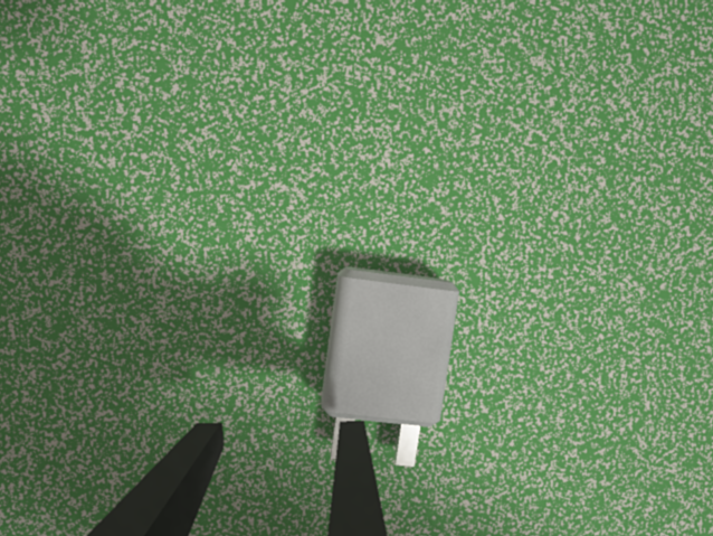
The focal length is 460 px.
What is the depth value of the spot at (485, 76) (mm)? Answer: 158mm.
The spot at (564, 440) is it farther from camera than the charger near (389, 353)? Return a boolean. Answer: True
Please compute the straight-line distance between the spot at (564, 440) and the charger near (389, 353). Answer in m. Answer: 0.081m.
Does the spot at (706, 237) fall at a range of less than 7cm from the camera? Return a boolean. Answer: False
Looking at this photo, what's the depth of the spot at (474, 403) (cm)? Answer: 16.6cm.
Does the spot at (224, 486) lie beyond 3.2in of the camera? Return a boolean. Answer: True
